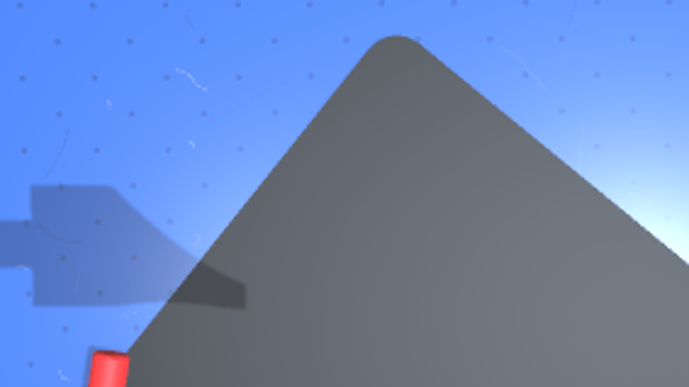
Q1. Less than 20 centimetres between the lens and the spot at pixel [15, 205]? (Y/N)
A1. N

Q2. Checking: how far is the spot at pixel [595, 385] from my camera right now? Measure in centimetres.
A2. about 36.3 centimetres

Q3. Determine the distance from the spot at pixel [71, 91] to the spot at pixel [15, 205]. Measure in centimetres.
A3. about 4.6 centimetres

